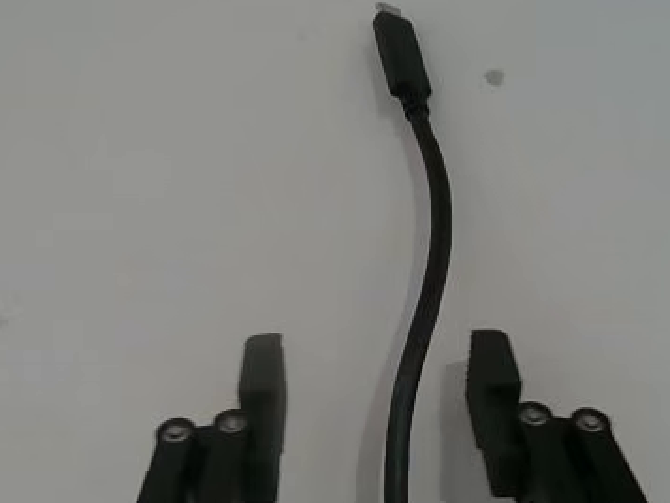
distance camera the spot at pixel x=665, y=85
20.6 centimeters
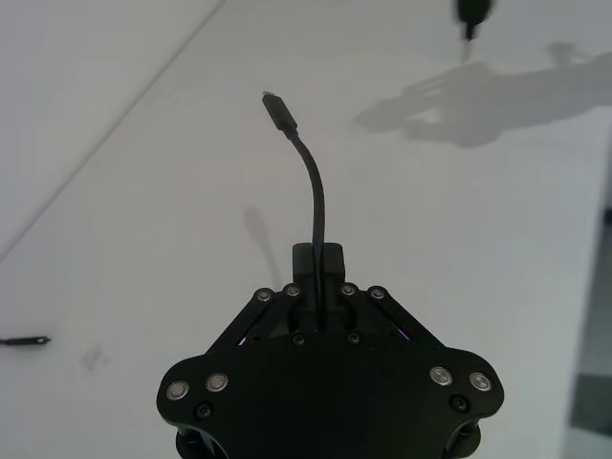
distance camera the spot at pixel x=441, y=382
10.0 centimeters
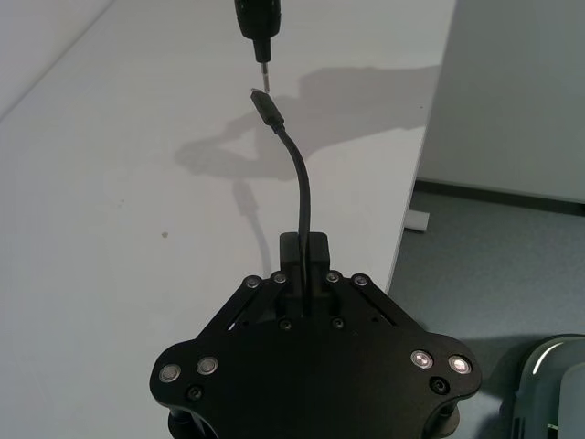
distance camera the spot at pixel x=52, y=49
50.3 centimeters
